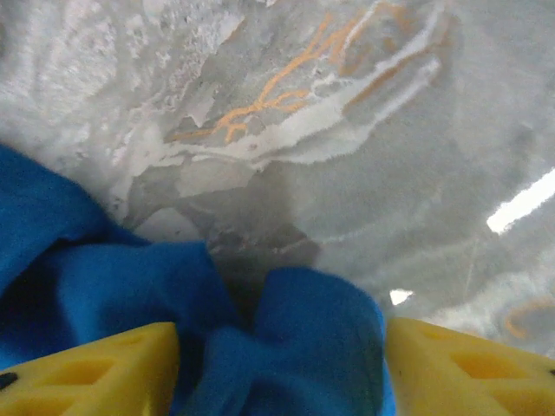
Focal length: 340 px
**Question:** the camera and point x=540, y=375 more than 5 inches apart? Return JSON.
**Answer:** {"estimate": false}

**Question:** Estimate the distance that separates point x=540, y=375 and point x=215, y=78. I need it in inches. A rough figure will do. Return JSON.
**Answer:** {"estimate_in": 4}

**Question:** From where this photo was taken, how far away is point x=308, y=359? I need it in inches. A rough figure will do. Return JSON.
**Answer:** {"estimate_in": 3}

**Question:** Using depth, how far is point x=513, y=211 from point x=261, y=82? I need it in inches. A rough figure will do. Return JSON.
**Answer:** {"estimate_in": 3}

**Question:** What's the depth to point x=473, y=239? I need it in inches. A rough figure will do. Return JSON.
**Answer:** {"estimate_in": 4}

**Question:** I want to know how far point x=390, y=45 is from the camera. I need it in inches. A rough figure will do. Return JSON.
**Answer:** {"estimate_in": 3}

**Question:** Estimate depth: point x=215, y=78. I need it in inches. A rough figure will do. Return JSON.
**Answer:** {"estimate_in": 4}

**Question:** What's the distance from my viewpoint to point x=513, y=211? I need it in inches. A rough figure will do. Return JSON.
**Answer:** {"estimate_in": 3}

